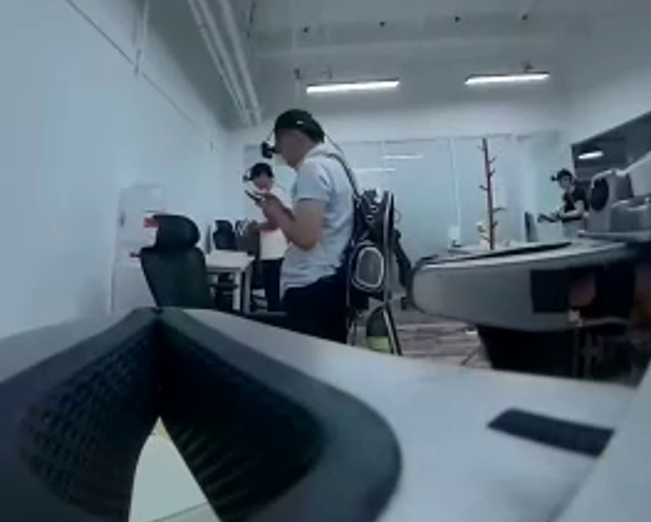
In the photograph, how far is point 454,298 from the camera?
0.192 m

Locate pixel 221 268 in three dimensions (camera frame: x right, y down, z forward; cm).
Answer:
(-91.5, 9.3, 343.8)

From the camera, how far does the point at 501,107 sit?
18.974 feet

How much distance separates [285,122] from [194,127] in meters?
2.396

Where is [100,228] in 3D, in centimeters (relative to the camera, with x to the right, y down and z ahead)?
(-115.7, -11.3, 175.8)

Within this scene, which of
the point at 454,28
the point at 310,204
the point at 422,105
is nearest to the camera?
the point at 310,204

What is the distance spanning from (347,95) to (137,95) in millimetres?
3994

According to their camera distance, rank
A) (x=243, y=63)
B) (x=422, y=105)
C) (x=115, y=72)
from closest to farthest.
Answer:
(x=115, y=72), (x=243, y=63), (x=422, y=105)

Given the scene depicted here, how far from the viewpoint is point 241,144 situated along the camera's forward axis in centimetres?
525.0

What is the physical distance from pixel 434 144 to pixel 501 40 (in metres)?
1.778

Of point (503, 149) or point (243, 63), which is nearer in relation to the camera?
point (243, 63)

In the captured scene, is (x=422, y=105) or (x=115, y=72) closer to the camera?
(x=115, y=72)

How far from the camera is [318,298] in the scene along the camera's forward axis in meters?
1.560

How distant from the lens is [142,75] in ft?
6.904

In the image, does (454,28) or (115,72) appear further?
(454,28)

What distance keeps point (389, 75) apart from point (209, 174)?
10.550 ft

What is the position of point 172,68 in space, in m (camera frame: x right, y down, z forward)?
(-1.230, -1.633, 2.738)

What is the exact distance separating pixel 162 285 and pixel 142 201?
673 millimetres

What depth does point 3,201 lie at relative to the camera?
3.213 feet

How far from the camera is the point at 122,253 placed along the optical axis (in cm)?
198.4

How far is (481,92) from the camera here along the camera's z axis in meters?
5.717

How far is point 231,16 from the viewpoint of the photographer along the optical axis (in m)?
2.433

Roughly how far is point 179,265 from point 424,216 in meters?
4.548
